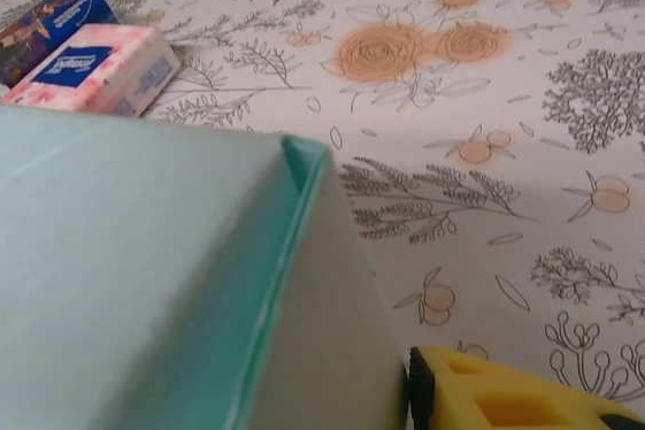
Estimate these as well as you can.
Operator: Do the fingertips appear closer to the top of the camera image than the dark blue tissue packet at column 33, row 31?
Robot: no
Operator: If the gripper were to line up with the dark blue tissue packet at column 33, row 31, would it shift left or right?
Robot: left
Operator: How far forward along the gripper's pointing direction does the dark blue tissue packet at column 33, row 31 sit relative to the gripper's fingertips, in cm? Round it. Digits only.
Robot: 18
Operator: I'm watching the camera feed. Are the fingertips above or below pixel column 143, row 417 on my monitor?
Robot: above
